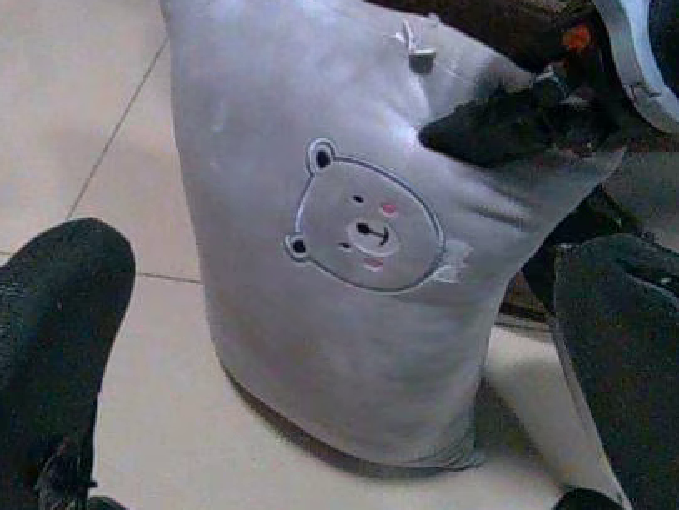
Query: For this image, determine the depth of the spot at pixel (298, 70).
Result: Approximately 37 centimetres
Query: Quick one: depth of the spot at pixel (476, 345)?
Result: Approximately 45 centimetres
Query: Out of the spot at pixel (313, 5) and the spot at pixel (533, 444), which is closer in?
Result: The spot at pixel (313, 5)
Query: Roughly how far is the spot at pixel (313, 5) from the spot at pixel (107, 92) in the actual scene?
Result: Approximately 59 centimetres
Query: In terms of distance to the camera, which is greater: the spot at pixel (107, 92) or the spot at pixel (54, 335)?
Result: The spot at pixel (107, 92)
